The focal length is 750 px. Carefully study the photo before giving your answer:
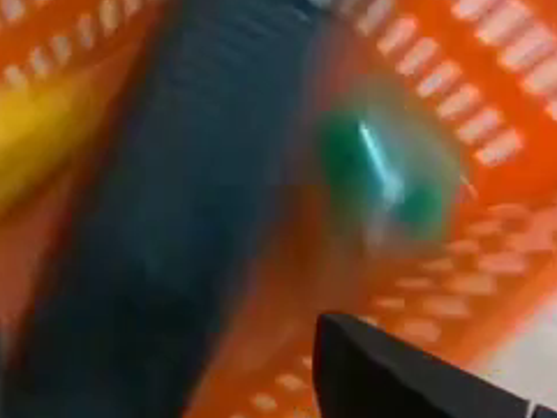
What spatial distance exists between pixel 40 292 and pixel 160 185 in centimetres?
3.3

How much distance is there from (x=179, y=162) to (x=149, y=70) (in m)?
0.022

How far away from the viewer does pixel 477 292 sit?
151mm

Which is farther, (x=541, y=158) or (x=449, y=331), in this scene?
(x=541, y=158)

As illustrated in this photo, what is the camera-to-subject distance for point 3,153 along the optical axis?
161 millimetres

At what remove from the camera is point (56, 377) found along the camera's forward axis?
13.9 centimetres

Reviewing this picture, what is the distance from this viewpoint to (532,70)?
164 mm

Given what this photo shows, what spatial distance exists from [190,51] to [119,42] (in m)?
0.032

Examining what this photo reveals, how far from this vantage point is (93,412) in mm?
136

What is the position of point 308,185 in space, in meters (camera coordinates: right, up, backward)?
(0.006, 0.006, -0.188)

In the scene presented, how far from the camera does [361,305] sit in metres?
0.184

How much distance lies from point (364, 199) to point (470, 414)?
0.101m

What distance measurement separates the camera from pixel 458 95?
180 mm

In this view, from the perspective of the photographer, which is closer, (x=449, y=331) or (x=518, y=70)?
(x=449, y=331)

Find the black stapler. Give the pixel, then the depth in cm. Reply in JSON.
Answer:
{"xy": [165, 232], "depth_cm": 15.1}

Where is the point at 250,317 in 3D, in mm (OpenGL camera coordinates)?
(-7, -26, -181)

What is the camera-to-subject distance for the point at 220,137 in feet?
0.516
